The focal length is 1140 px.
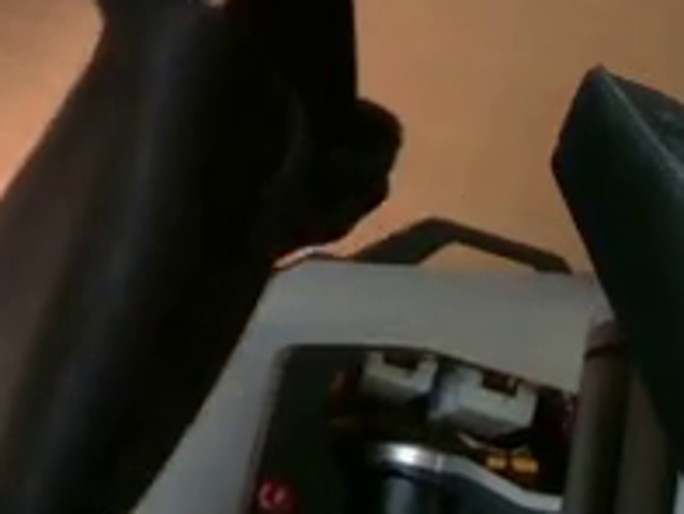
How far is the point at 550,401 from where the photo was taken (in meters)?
1.125

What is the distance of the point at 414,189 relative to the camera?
1372mm

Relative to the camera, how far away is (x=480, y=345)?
110.2 cm

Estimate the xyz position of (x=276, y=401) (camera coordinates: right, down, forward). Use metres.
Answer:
(-0.065, 0.131, 1.057)

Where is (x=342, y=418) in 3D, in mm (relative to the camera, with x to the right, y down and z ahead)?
(-7, 146, 1072)

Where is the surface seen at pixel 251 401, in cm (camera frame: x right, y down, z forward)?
(-8.7, 13.0, 104.6)

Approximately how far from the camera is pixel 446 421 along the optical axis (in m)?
1.121

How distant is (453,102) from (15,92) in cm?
52.5

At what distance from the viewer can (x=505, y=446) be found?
3.668 ft

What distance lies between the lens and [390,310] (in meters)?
1.093

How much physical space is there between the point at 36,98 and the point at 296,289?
43.4cm

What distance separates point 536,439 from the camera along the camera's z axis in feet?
3.722

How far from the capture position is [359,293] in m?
1.091

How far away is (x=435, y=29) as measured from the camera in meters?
1.432
